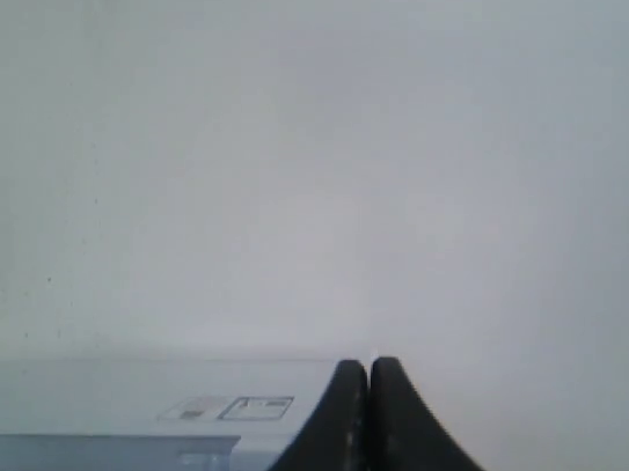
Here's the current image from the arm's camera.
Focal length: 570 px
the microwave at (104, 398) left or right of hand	left
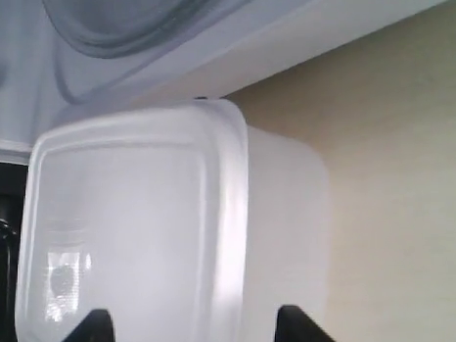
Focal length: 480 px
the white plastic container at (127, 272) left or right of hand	left
